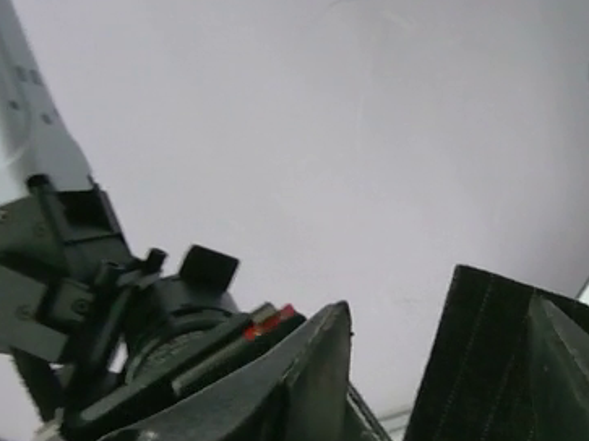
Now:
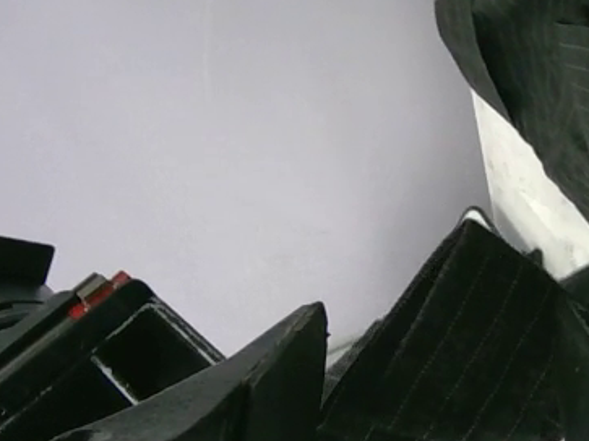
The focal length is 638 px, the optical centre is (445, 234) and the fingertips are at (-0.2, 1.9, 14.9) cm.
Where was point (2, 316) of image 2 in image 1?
[194, 320]
